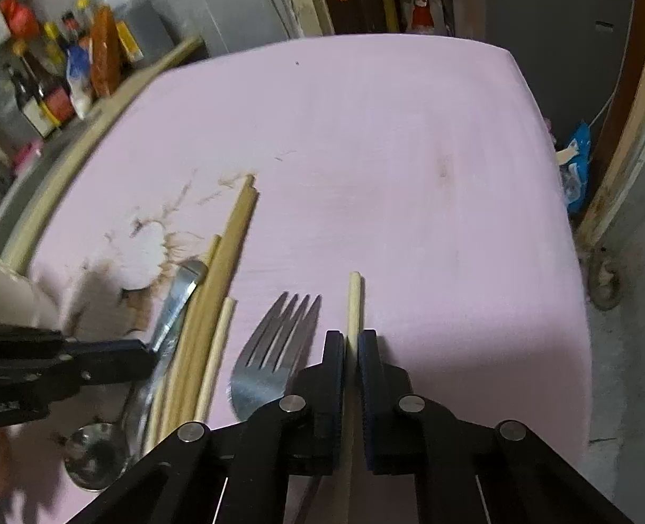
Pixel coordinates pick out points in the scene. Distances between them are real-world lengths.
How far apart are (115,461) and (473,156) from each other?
0.267 meters

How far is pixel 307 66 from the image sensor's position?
259mm

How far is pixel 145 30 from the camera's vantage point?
1.447 ft

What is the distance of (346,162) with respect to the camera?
0.186 m

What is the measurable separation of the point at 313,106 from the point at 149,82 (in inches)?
16.36

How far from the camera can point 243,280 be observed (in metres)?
0.164

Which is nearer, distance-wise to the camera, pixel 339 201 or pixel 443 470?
pixel 443 470

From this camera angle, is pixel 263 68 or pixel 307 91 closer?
pixel 307 91

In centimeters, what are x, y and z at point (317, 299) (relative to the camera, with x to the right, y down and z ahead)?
(-0.2, 1.7, 14.6)

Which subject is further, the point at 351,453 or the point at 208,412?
the point at 208,412

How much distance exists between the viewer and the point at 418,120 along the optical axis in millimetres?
189

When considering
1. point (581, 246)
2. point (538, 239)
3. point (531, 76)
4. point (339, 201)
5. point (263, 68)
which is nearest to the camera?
point (538, 239)

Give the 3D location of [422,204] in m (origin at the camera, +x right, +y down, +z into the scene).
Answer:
(0.050, -0.029, 0.155)

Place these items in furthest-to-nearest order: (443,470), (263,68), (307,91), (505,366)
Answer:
(263,68) → (307,91) → (505,366) → (443,470)

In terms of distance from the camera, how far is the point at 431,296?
130 mm

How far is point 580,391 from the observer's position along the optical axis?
3.51 inches

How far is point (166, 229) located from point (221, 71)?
0.224 m

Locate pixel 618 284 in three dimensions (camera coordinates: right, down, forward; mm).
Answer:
(859, 71, 654)

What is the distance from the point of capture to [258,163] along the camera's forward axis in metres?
0.209

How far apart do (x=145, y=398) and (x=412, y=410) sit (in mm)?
143

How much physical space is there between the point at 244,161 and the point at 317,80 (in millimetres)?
99

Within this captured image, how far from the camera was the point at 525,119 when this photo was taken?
0.172 meters

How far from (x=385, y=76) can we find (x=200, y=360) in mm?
236
